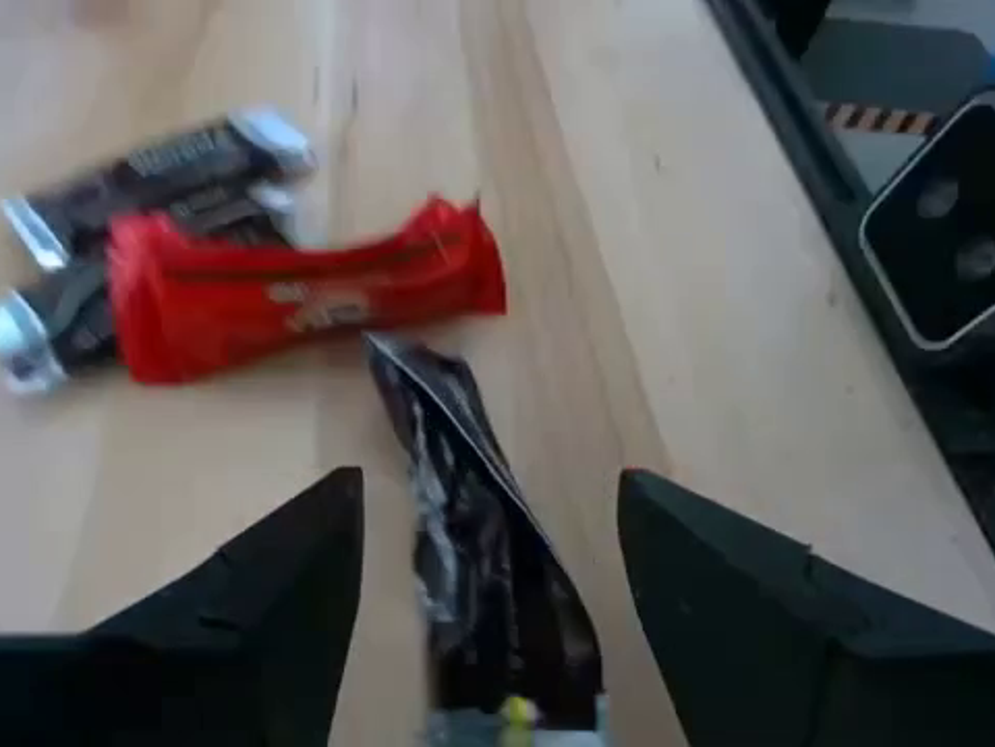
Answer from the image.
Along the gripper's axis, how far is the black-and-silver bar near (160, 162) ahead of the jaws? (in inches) 3.6 in.
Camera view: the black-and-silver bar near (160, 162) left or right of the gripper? Left.
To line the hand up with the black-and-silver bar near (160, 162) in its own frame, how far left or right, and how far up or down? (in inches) Left by 3.3 in and up by 1.9 in.
